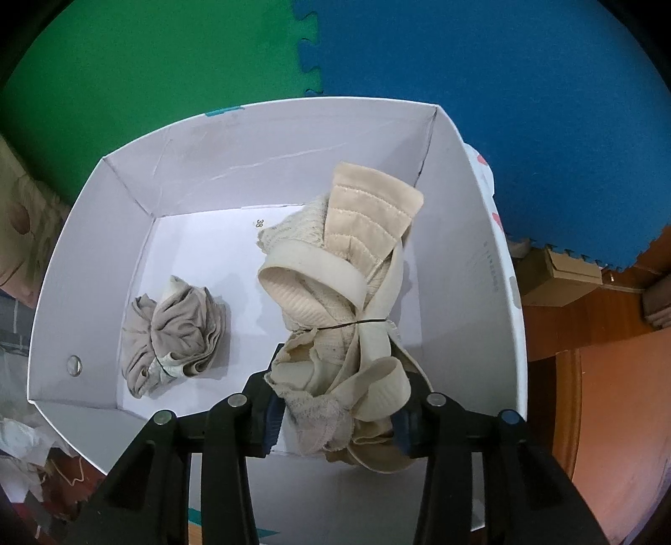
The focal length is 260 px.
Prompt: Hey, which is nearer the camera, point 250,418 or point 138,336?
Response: point 250,418

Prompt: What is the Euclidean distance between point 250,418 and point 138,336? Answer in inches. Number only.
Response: 5.9

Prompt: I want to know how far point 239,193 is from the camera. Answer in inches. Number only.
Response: 9.2

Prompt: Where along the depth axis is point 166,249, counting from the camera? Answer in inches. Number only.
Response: 9.3

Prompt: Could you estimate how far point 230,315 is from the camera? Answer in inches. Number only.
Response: 8.0

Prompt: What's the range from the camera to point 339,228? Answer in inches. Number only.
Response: 4.1

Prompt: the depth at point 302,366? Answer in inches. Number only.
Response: 3.6

